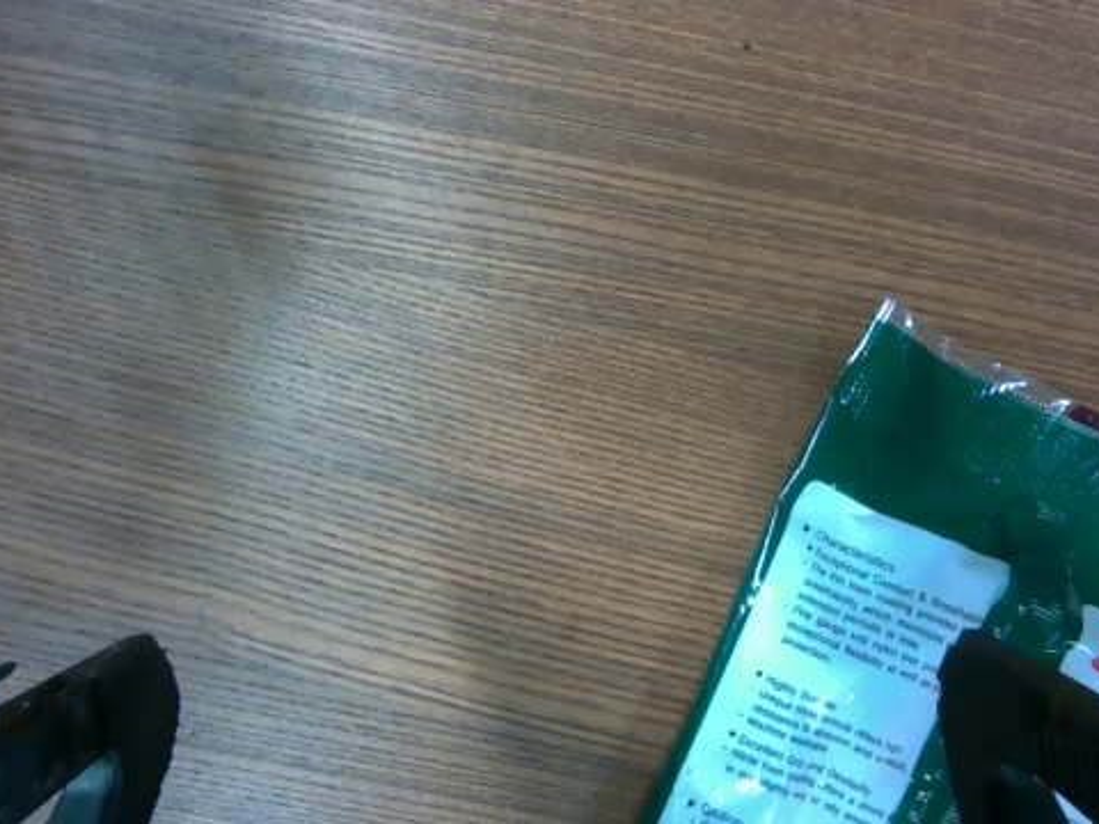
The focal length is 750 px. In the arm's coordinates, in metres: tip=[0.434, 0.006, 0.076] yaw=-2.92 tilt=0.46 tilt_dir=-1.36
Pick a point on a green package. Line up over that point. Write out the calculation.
Green package: at (985, 511)
Going straight down, the gripper lands at: (555, 553)
Offset right in the picture ≈ 0.101 m
Offset up in the picture ≈ 0.012 m
Picture right, in the arm's axes = (cos(yaw), sin(yaw)) = (cos(-2.92), sin(-2.92)) = (-0.976, -0.220)
Picture up, in the arm's axes = (-sin(yaw), cos(yaw)) = (0.220, -0.976)
Move = offset right * picture right + offset up * picture up = 0.101 * (-0.976, -0.220) + 0.012 * (0.220, -0.976) = (-0.096, -0.034) m
New position = tip + move = (0.434, 0.006) + (-0.096, -0.034) = (0.338, -0.028) m
Distance to move = sqrt((-0.096)^2 + (-0.034)^2) = 0.102 m
Lined up to begin with (within 0.02 m)? 0.102 >= 0.02, so no
